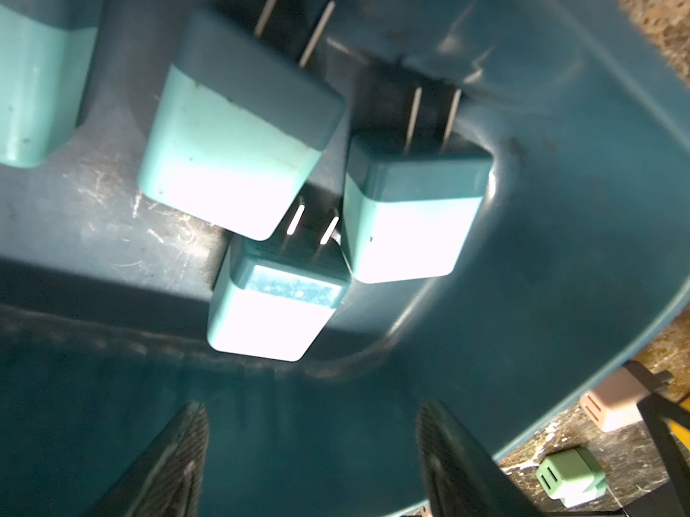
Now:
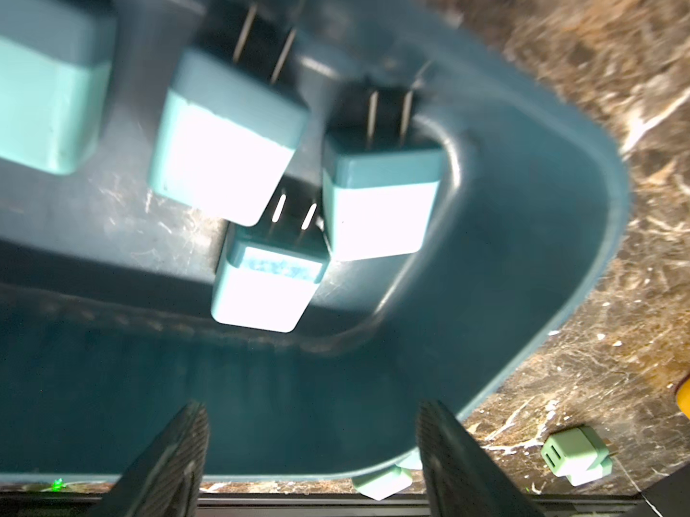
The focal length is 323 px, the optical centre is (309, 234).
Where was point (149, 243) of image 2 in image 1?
[135, 253]
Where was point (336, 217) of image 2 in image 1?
[363, 232]
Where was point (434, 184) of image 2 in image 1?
[477, 200]
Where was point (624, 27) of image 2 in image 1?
[683, 32]
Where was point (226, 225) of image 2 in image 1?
[229, 235]
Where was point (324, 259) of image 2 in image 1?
[344, 281]
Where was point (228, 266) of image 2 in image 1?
[231, 287]
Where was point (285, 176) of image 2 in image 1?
[306, 182]
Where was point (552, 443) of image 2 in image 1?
[548, 465]
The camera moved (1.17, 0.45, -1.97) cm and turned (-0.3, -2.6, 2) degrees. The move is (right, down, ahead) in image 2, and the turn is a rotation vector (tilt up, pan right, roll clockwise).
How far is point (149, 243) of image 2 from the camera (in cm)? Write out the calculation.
Match in image 1: (135, 253)
Lens distortion: small
With the camera's turn undone = (135, 253) rotated by (0.3, 2.6, -2) degrees = (154, 257)
Shift in y = 257 - 243 = 14 px
Pixels from centre = 257 - 234 = 23 px
Depth = (focal length * move down - pixels from centre * move ahead) / shift = (323 * 0.45 - 23 * (-1.97)) / 14 = (145.35 - (-45.31)) / 14 = 190.66 / 14 = 13.6 cm
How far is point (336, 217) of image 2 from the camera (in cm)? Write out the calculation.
Match in image 1: (363, 232)
Lens distortion: small
With the camera's turn undone = (363, 232) rotated by (0.3, 2.6, -2) degrees = (378, 228)
Shift in x = 378 - 336 = 42 px
Pixels from centre = 378 - 309 = 69 px
Depth = (focal length * move right - pixels from centre * move ahead) / shift = (323 * 1.17 - 69 * (-1.97)) / 42 = (377.91 - (-135.93)) / 42 = 513.84 / 42 = 12.2 cm
